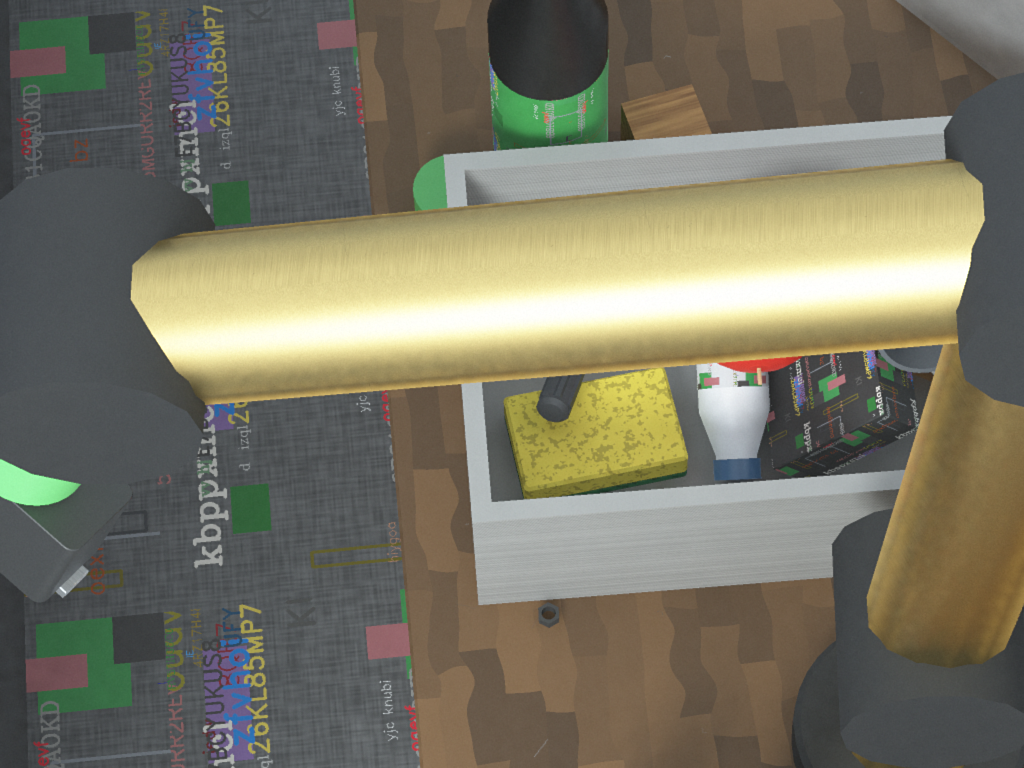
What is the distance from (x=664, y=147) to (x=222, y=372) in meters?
0.593

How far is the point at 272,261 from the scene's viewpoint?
4.952 ft

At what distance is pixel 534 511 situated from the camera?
1.927 m

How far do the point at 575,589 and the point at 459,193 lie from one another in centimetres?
26.0

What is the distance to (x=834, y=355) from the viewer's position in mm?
2028

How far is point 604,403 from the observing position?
206.3cm

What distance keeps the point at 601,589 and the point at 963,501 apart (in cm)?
46.0

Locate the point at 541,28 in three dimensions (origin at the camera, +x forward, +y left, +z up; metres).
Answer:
(1.979, -0.018, 0.218)

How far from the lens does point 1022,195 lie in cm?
140.4

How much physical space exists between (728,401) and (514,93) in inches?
9.31

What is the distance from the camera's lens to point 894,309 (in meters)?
1.433

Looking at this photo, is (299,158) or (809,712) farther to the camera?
(299,158)

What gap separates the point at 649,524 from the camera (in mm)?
1945

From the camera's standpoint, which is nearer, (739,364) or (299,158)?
(739,364)

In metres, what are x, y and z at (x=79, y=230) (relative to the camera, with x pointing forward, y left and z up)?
(1.534, 0.206, 0.073)

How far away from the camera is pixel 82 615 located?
109.26 inches

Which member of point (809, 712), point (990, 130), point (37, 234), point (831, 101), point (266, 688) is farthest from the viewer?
point (266, 688)

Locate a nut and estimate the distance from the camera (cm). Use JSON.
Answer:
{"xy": [548, 608], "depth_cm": 202.4}
